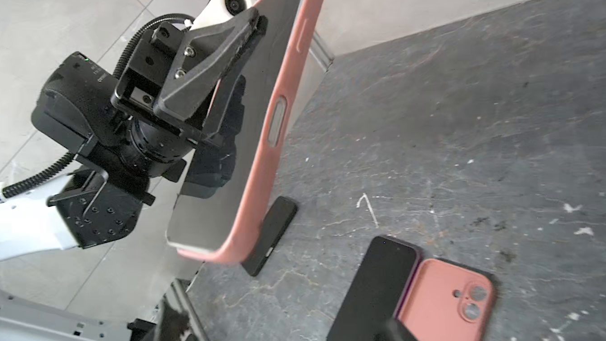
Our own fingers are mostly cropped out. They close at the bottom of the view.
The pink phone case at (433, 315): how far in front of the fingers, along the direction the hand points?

148 mm

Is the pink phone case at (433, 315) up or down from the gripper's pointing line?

Down

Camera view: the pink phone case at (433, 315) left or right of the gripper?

Right

